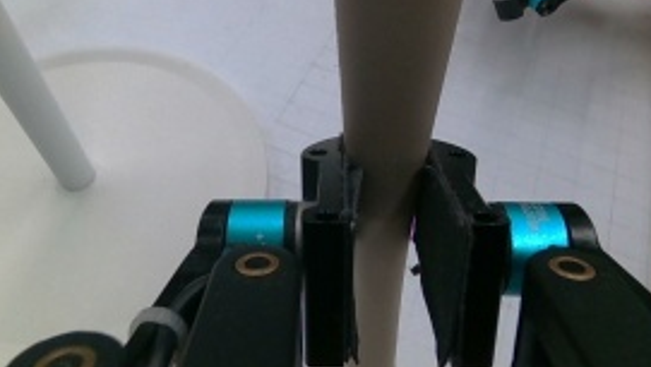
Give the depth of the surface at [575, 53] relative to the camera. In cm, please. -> 39.4 cm.
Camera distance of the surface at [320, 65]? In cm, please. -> The depth is 36.8 cm.
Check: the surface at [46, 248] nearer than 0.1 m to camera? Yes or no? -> No
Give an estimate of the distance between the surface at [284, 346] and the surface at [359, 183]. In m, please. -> Around 0.041 m, point to point.
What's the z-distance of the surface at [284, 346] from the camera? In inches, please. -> The camera is 2.2 in from the surface at [284, 346].
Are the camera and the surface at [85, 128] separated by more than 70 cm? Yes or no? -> No
